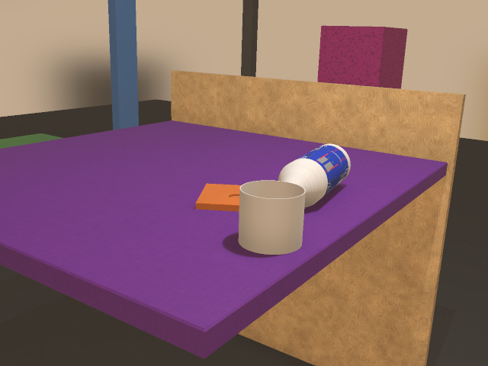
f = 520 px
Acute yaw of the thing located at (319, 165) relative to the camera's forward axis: 26°
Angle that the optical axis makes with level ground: 16°
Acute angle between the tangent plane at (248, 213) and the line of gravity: 0°
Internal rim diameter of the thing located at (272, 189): 8 centimetres
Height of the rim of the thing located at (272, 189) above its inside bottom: 6 centimetres
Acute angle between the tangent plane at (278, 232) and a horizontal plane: 90°
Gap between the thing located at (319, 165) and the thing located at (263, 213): 1 centimetre
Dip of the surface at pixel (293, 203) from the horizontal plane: 90°
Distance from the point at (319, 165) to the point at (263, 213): 20 centimetres
